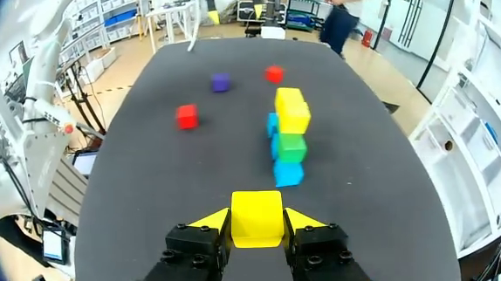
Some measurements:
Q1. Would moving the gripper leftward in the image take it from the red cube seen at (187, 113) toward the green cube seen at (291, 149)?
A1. no

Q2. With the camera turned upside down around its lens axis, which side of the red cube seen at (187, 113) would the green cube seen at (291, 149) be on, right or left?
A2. left

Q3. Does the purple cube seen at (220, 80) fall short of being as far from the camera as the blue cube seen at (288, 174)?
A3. no

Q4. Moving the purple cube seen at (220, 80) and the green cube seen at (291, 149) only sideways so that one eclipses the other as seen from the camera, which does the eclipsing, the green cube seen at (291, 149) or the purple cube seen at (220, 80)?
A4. the green cube

